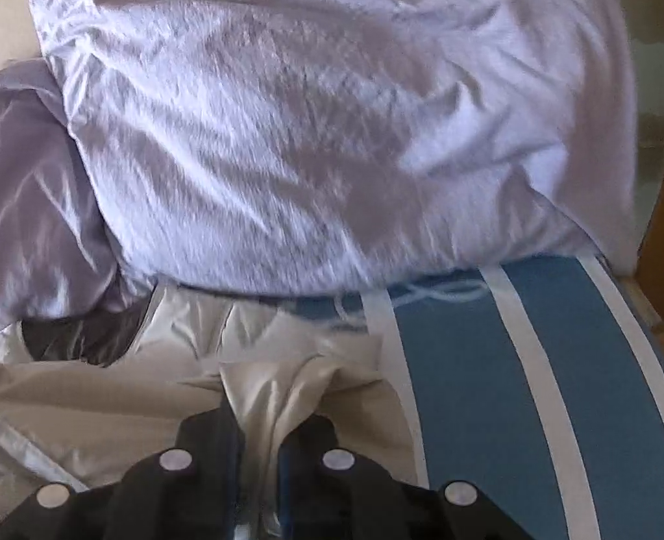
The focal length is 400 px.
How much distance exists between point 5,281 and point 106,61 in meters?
0.280

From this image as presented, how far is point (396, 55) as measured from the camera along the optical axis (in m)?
0.295

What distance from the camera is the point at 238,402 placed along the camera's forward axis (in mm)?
96

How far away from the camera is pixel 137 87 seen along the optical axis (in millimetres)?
301

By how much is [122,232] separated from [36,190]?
0.120 meters

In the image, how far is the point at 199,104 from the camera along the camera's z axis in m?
0.299

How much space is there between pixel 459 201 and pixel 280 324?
20.4 centimetres

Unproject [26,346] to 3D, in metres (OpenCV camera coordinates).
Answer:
(-0.358, 0.092, 0.372)

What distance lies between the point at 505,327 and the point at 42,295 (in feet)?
1.660

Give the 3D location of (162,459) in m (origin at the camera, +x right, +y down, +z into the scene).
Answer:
(-0.033, 0.038, 0.069)

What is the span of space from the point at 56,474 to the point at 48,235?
35.7 cm

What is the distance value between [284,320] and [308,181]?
127mm

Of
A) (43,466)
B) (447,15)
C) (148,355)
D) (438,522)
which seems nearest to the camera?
(438,522)

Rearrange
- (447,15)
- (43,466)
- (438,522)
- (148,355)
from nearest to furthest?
(438,522) < (43,466) < (447,15) < (148,355)

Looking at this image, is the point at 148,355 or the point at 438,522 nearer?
the point at 438,522

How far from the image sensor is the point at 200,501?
64 millimetres

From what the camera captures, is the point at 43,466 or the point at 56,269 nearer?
the point at 43,466

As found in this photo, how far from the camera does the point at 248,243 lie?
35.1cm

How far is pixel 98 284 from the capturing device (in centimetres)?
40.8

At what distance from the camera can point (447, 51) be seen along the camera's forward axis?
299 mm

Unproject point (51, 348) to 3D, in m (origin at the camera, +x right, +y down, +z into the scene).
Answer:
(-0.315, 0.090, 0.372)

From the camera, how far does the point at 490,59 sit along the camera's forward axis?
29.9 cm

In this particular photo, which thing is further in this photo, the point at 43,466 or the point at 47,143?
the point at 47,143
